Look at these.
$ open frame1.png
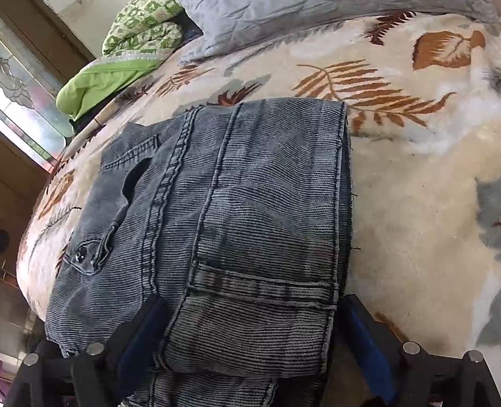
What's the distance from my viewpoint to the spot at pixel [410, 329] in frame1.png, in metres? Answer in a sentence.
It's roughly 0.087 m from the lens.

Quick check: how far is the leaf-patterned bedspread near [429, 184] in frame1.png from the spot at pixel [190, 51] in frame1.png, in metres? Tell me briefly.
About 0.601 m, straight-line.

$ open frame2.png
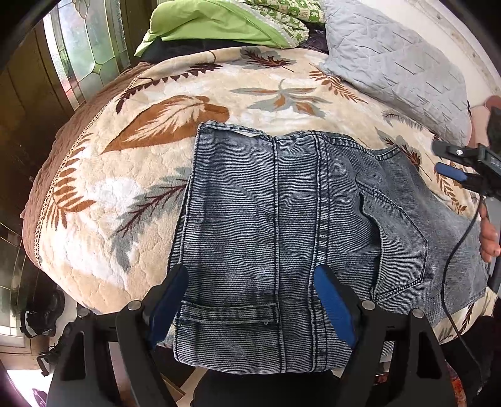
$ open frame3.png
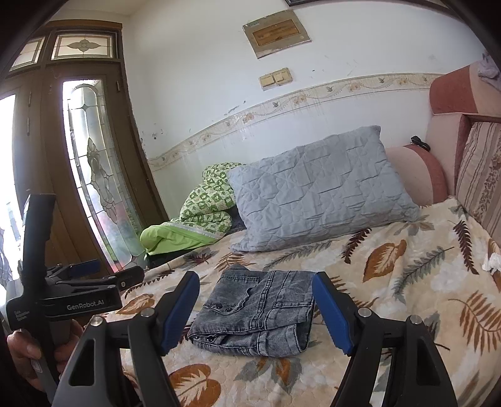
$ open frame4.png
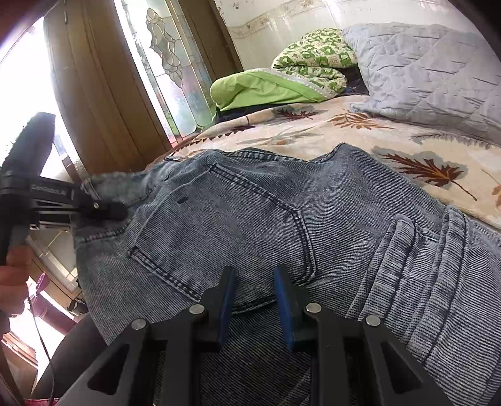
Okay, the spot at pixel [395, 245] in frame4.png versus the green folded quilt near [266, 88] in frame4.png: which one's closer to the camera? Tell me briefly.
The spot at pixel [395, 245] in frame4.png.

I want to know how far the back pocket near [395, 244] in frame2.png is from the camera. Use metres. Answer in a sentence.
I'd say 0.138 m.

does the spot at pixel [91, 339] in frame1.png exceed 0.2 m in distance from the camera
no

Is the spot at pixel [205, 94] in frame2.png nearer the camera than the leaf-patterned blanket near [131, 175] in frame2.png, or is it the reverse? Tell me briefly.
Looks like the leaf-patterned blanket near [131, 175] in frame2.png.

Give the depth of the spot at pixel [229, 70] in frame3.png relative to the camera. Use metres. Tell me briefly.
About 0.867 m from the camera.

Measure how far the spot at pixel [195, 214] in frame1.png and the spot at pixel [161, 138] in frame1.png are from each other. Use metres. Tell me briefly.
0.100 m or so.

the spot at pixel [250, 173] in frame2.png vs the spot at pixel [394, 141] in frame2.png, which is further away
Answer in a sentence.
The spot at pixel [394, 141] in frame2.png is deeper.

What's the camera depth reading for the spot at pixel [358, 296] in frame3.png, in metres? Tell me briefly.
Roughly 0.334 m.

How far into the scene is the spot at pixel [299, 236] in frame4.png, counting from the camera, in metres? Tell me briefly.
0.126 m from the camera.

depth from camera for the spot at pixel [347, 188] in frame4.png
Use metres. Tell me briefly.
About 0.136 m.

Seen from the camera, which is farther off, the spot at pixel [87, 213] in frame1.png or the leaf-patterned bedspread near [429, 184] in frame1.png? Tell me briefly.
the spot at pixel [87, 213] in frame1.png

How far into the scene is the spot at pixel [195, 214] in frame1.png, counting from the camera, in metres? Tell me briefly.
0.126 m.

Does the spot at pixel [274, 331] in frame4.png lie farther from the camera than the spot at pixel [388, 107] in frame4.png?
no

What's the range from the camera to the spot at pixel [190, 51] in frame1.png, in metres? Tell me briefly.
Approximately 0.528 m.

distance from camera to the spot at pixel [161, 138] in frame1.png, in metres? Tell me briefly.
Roughly 0.193 m from the viewpoint.

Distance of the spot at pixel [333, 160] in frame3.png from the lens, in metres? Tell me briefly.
Somewhere near 0.601 m.

